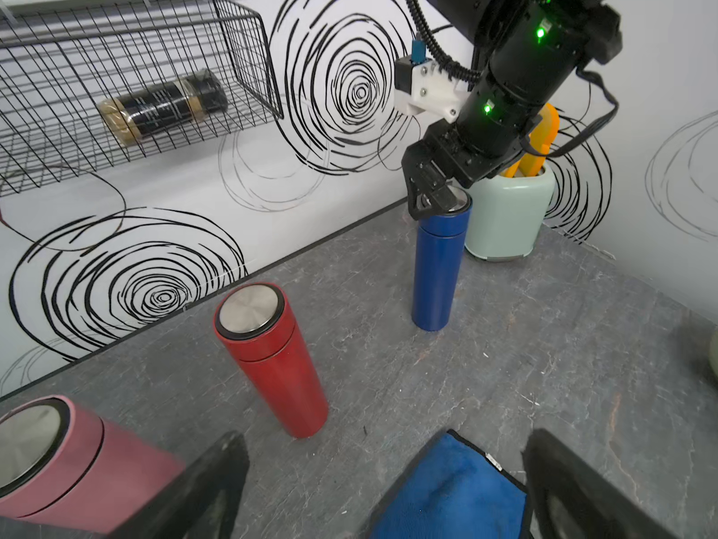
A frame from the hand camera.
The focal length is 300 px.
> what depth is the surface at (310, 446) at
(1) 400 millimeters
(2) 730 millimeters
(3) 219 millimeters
1
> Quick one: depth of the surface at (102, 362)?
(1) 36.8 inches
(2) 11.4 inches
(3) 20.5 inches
3
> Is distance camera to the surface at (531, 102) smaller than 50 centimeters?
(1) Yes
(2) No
1
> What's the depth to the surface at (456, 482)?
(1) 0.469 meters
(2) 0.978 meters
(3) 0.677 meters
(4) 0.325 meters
4
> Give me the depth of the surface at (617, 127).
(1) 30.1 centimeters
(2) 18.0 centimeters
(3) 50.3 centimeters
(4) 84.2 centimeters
3
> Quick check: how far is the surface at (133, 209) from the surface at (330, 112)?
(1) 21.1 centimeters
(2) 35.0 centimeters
2
